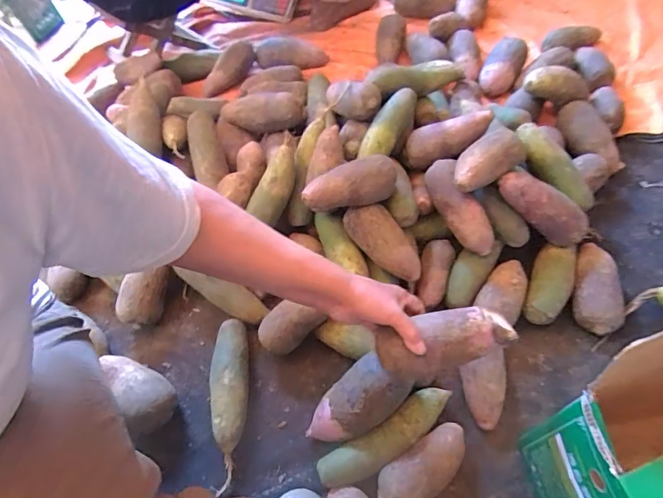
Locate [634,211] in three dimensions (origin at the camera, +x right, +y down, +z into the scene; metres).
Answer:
(0.567, -0.070, 0.798)

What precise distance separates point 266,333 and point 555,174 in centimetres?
56.0

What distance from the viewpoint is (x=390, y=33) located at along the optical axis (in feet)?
3.331

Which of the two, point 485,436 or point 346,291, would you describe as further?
point 485,436

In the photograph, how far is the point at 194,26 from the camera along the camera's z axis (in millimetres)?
1157

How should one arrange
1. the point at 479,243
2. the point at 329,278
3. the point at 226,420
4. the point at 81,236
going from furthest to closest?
1. the point at 479,243
2. the point at 226,420
3. the point at 329,278
4. the point at 81,236

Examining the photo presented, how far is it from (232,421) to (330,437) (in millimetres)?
144

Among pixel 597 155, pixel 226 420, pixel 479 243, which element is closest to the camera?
pixel 226 420

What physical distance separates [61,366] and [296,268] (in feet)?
0.696

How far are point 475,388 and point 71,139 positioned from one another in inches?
23.19

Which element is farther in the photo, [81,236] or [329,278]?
[329,278]

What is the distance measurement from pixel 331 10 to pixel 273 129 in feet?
1.744

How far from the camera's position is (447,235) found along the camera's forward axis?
2.523ft

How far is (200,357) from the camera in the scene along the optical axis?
28.24 inches

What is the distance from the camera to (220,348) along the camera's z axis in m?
0.680

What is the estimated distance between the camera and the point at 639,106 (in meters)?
0.923

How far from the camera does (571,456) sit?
45.3cm

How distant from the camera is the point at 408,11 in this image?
3.523 ft

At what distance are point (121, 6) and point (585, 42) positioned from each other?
101.5cm

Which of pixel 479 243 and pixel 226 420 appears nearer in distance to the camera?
pixel 226 420

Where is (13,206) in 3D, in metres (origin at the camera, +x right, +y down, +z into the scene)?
(-0.138, -0.018, 0.186)

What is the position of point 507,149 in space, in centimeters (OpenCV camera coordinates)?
(26.7, -15.1, 64.6)

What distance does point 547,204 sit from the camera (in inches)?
26.78
